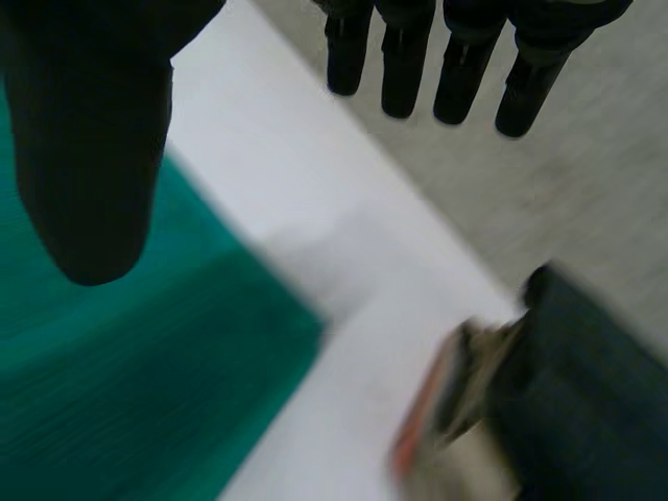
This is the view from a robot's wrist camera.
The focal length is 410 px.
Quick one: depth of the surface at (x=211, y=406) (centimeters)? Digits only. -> 21.1
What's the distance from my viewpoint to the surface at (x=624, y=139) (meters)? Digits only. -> 0.506
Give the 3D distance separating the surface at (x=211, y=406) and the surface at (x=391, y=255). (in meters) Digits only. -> 0.274
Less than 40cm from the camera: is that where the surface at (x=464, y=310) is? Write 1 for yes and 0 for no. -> 0
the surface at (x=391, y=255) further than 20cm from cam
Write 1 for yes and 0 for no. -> 1
